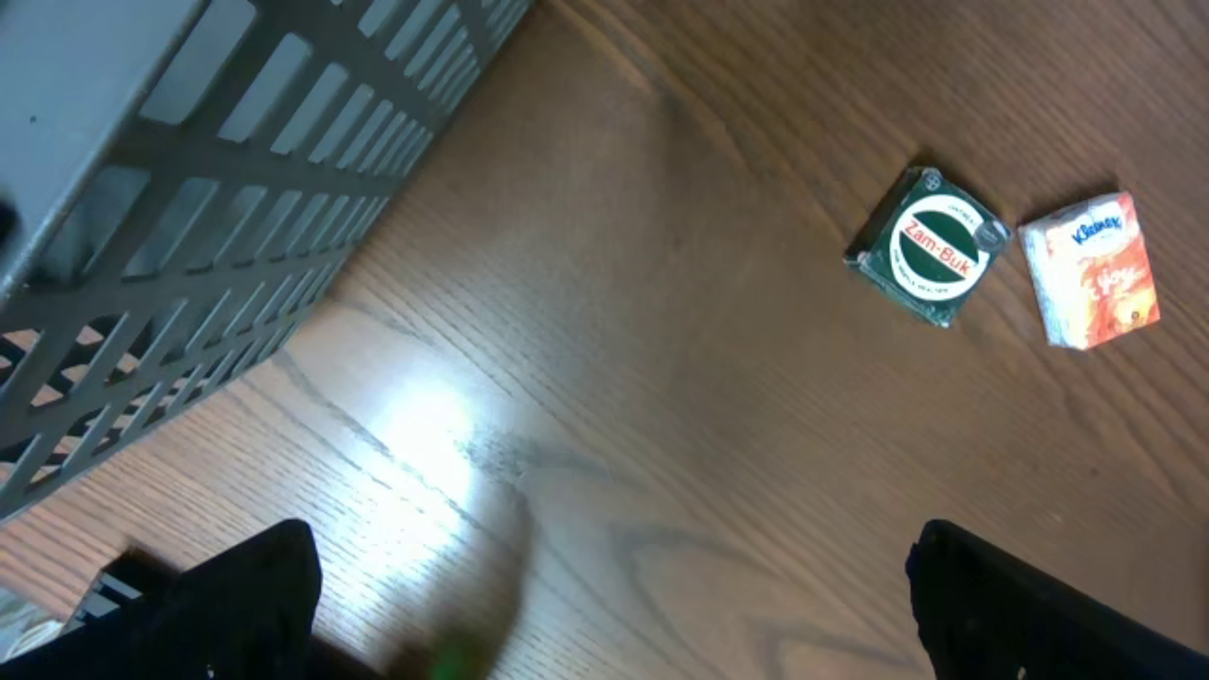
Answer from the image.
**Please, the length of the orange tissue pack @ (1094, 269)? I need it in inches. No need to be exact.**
Best guess, 3 inches.

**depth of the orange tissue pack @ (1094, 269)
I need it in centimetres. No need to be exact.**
32 centimetres.

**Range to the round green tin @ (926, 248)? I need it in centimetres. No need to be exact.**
Maybe 33 centimetres.

